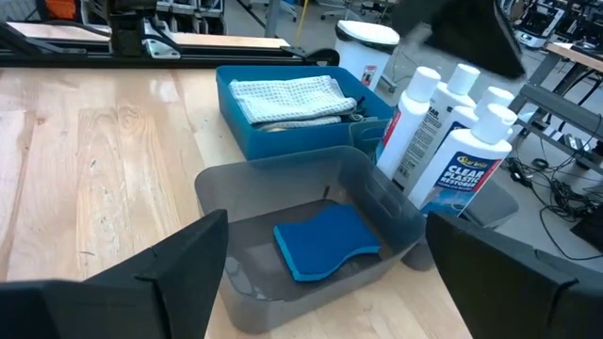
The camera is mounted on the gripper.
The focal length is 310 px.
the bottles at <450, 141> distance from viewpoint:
0.291 metres
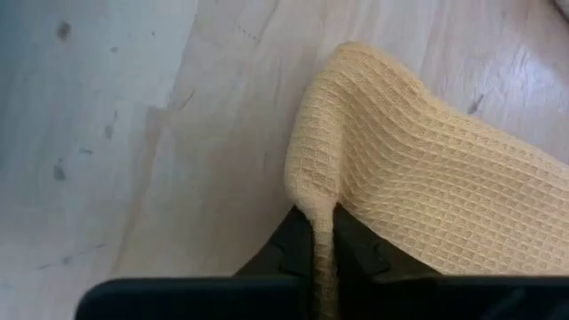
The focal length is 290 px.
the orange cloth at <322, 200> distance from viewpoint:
0.094 metres
